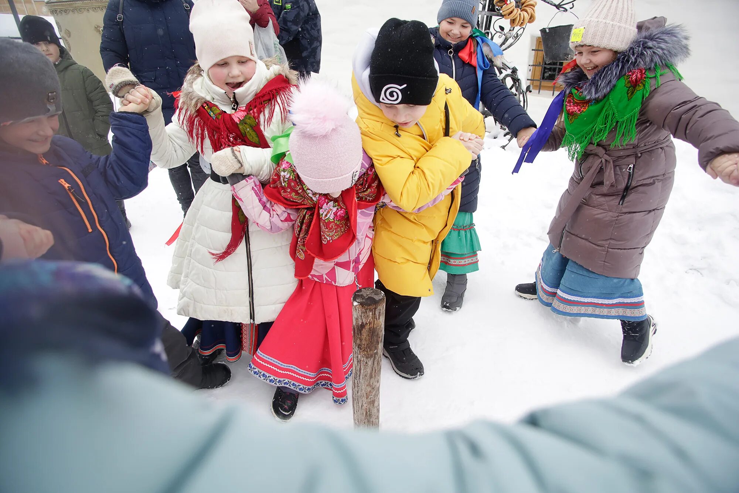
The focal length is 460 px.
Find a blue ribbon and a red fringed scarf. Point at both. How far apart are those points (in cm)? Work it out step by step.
Blue ribbon: at (541, 133), depth ~ 145.8 cm
Red fringed scarf: at (235, 136), depth ~ 114.8 cm
Offset across the image ~ 87.3 cm
Depth offset = 145.8 - 114.8 = 31.0 cm
Straight-line distance = sqrt(offset across the image**2 + depth offset**2) = sqrt(87.3**2 + 31.0**2) = 92.6 cm
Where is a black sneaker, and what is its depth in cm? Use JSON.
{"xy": [637, 340], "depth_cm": 148.7}
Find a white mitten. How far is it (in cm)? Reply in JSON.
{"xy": [128, 83], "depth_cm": 106.7}
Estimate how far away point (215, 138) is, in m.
1.14
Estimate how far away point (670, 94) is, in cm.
115.7
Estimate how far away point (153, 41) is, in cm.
190.5
